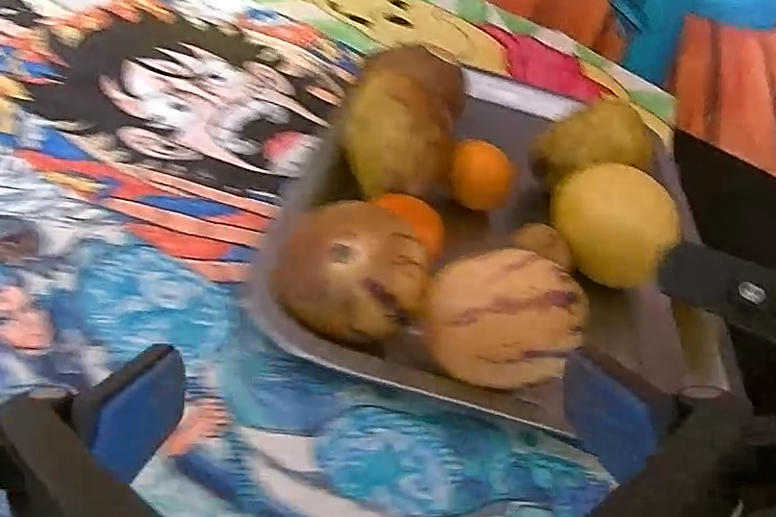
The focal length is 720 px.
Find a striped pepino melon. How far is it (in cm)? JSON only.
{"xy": [505, 319], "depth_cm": 21.7}
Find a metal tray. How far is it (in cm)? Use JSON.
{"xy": [464, 396], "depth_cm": 22.0}
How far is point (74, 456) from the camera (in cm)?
7.8
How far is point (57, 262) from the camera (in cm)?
22.6
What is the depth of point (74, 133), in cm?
29.9
